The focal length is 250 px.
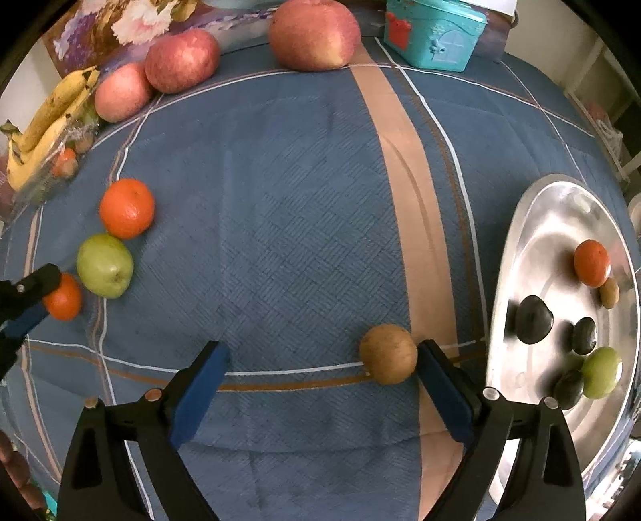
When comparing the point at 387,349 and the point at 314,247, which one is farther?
the point at 314,247

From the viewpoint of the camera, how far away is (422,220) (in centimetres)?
11.8

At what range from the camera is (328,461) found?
9.8 cm

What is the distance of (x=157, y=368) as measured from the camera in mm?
111

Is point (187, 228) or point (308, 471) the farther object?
point (187, 228)

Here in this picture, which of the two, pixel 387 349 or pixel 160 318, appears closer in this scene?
pixel 387 349

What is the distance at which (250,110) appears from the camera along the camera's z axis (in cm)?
14.2

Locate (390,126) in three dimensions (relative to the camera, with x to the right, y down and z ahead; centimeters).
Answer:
(4.4, -9.3, 13.0)

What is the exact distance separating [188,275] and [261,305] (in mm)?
46

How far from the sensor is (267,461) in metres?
0.10

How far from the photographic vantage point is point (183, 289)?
11.9 cm

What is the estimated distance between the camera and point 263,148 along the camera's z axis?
0.435 feet

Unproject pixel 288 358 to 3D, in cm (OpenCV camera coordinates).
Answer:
(-1.4, 3.9, 11.0)

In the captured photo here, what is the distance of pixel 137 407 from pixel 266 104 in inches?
7.39

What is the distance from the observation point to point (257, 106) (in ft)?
0.47

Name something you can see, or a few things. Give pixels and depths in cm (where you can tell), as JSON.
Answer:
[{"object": "metal plate", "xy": [533, 224]}, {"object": "brown round fruit", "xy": [388, 353], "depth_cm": 9.0}]

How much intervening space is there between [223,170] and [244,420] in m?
0.14

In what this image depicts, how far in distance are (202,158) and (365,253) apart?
119 millimetres
